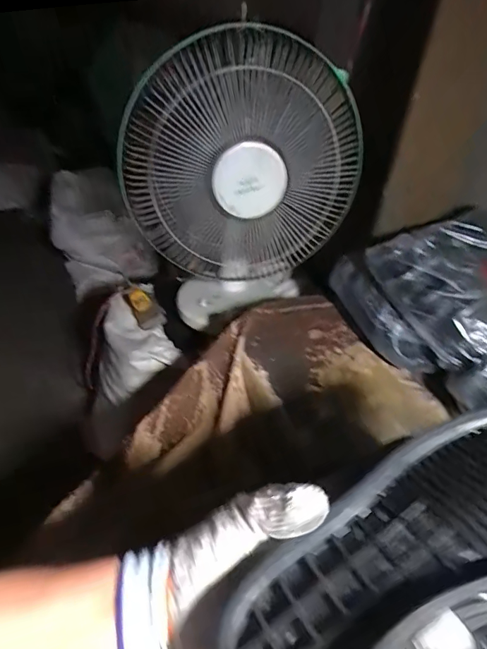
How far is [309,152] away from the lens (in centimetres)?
66.6

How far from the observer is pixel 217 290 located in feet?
3.204

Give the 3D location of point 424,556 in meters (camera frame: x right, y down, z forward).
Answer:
(0.105, 0.134, 0.239)

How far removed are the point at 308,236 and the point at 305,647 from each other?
65.1 centimetres

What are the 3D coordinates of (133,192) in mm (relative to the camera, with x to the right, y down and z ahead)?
(-189, -228, 712)

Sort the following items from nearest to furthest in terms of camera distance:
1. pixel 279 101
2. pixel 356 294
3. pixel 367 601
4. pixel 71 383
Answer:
pixel 367 601 → pixel 279 101 → pixel 356 294 → pixel 71 383

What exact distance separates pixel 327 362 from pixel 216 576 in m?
0.450

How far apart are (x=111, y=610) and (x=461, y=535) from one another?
0.221 meters

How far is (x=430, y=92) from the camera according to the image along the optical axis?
655 millimetres

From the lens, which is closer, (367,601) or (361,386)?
(367,601)

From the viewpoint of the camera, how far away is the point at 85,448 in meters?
1.482

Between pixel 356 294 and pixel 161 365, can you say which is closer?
pixel 356 294

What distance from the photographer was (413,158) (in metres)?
0.720

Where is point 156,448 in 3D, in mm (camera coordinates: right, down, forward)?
(-130, 184, 614)

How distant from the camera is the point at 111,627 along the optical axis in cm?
26.1

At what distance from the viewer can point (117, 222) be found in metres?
1.454

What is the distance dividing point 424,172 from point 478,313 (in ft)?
1.051

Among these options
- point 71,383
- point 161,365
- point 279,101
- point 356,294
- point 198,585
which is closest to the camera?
point 198,585

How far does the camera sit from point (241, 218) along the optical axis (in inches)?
28.21

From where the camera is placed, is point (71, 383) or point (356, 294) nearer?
point (356, 294)

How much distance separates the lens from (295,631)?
23.2cm

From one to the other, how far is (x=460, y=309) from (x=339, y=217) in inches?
11.56

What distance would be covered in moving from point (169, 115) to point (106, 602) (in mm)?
586
